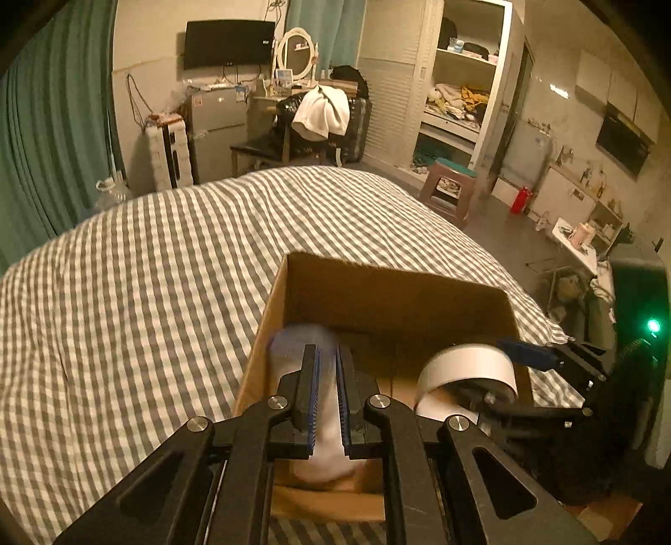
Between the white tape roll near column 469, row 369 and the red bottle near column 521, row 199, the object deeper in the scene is the red bottle.
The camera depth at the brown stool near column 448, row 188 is 172 cm.
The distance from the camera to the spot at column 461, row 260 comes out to 41 cm.
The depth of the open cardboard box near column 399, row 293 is 23 cm.
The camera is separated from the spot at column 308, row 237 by 38 cm.
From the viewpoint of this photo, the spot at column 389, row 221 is 46 cm away.
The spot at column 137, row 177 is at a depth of 151 cm.
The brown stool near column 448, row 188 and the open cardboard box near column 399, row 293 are 189 cm apart.
